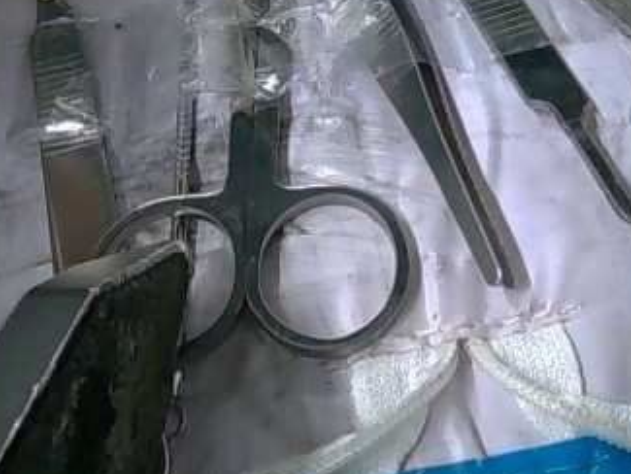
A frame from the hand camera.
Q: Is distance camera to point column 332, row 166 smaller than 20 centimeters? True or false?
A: True.
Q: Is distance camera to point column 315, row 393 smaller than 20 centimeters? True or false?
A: True.
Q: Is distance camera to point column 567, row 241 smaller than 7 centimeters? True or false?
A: False.
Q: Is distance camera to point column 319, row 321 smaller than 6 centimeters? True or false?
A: False.
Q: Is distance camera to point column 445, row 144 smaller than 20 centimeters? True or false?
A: True.
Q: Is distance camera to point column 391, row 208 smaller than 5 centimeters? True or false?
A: False.
